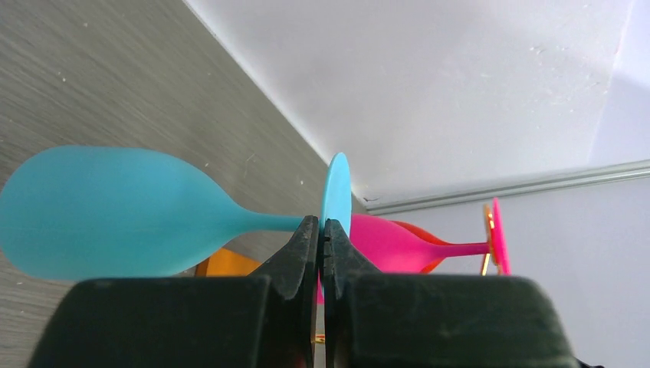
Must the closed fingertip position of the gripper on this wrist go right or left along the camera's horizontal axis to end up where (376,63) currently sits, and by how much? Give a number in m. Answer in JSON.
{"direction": "right", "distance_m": 0.094}

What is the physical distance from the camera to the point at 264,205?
561mm

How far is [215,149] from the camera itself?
0.480 m

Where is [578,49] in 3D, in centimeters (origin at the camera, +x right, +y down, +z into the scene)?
(41.4, -22.3, 53.5)

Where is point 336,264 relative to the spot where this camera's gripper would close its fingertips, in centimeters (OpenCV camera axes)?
(0.6, 0.4, -5.8)

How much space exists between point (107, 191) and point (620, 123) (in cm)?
89.7

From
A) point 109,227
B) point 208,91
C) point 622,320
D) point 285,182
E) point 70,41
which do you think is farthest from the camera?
point 622,320

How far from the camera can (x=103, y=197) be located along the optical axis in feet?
0.440

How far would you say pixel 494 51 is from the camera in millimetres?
550

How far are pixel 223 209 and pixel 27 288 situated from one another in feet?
0.760

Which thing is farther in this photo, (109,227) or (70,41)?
(70,41)

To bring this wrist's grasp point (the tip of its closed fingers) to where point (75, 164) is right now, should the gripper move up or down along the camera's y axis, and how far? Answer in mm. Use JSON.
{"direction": "up", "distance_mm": 27}

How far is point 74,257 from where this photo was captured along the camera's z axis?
13.1 centimetres

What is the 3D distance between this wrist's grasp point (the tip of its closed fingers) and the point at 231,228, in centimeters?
4.0

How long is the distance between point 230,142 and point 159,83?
0.436ft

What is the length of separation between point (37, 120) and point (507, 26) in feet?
2.007

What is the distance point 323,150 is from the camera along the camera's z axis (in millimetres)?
794

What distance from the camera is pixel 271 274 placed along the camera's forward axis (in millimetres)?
84

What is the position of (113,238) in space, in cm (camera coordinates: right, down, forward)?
(-8.6, 2.1, 13.3)

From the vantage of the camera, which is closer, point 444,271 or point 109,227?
point 109,227

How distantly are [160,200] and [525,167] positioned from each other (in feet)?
2.956

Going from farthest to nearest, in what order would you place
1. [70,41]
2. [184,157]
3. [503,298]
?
[184,157], [70,41], [503,298]

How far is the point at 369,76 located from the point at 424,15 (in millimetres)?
141

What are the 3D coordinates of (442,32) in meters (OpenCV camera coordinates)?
(0.188, -0.245, 0.525)

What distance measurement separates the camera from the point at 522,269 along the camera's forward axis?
0.811 metres

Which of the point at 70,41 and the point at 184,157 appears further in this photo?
the point at 184,157

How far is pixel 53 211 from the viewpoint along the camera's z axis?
128mm
